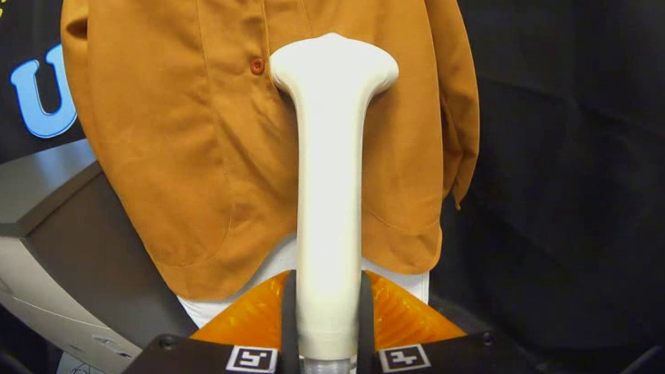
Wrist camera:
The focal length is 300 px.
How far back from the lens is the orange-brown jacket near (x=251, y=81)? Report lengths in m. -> 0.251
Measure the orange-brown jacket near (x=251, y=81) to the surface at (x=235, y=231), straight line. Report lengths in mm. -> 178
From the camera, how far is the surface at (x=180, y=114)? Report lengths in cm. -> 25.3
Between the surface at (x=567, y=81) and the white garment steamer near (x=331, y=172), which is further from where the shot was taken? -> surface at (x=567, y=81)
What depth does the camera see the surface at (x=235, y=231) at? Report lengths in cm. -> 30.7
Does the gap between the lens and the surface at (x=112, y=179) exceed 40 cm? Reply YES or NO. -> NO
